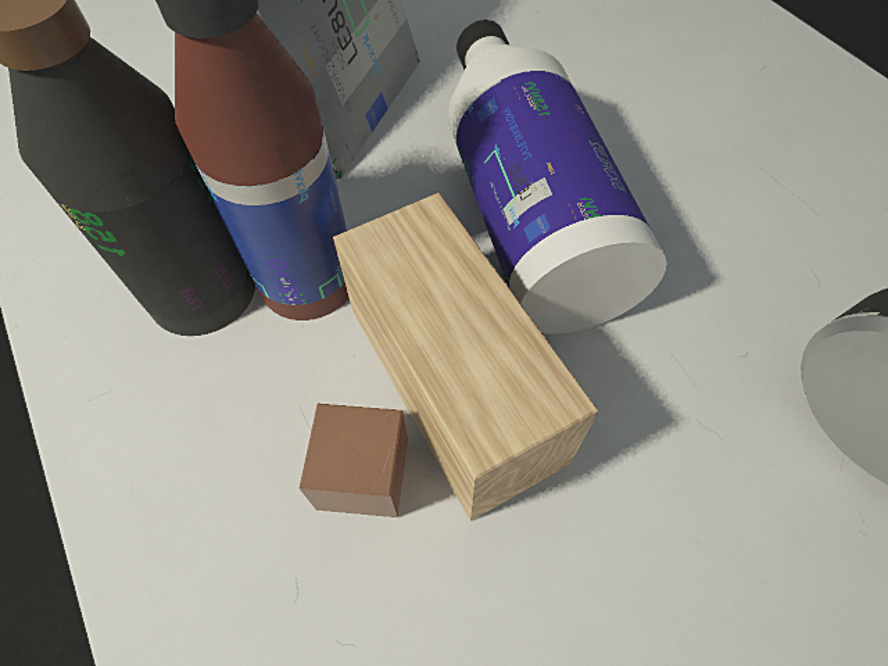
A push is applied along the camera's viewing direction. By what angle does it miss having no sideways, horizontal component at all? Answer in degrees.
30
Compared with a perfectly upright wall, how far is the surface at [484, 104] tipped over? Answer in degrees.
50
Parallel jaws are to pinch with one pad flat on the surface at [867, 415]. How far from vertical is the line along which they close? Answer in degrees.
90
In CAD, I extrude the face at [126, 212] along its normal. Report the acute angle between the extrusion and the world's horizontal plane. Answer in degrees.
0
